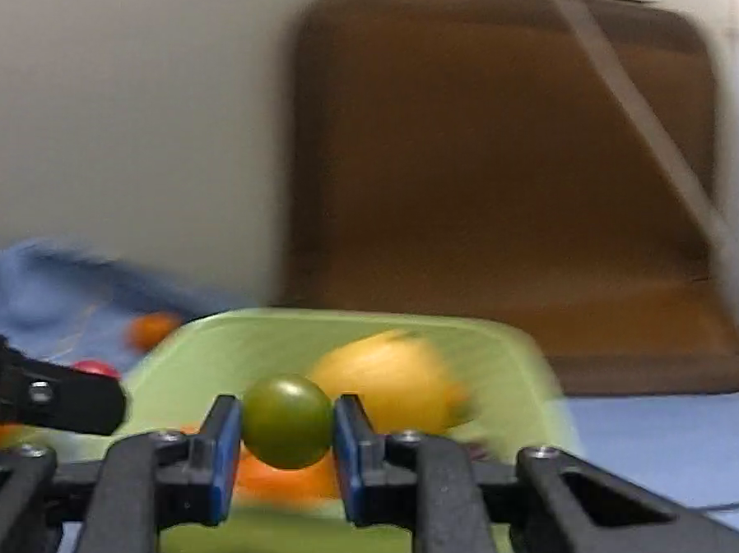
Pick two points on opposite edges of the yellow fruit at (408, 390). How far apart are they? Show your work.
Physical size ≈ 5.7 cm
Opposite edges: (345, 346), (453, 422)
Size in pixels = √((453 − 345)² + (422 − 346)²) = 132 px
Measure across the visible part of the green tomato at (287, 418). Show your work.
Physical size ≈ 2.3 cm
Opposite edges: (287, 375), (287, 469)
Size in pixels = 469 − 375 = 94 px
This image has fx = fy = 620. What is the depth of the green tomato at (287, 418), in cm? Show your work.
Distance from the camera = focal length × physical size / size in pixels = 620 × 2.3 / 94 = 15.2 cm
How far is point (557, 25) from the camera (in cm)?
39.8
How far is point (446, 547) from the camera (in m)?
0.064
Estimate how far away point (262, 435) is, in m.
0.142
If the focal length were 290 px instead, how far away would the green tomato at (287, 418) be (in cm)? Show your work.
Distance from the camera = focal length × physical size / size in pixels = 290 × 2.3 / 94 = 7.1 cm
